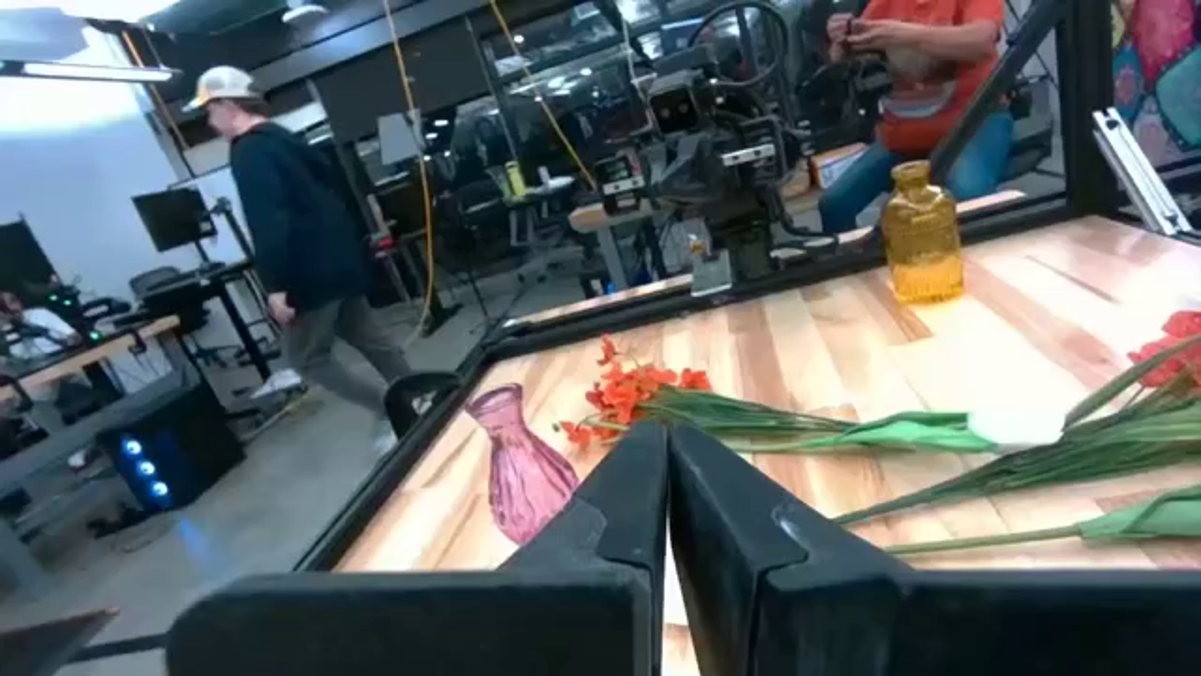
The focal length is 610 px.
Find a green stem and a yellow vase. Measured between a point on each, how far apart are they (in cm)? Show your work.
Green stem: pixel (1070, 532), depth: about 28.6 cm
Yellow vase: pixel (924, 250), depth: about 56.2 cm
Gap in the image plane: about 19.1 cm
Depth gap = 56.2 - 28.6 = 27.6 cm
Straight-line distance = sqrt(gap in the image plane^2 + depth gap^2) = sqrt(19.1^2 + 27.6^2) = 33.6 cm
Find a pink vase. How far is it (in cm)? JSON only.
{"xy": [532, 485], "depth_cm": 38.4}
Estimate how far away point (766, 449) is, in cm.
43.1
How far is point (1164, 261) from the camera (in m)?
0.506
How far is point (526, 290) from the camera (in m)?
4.999
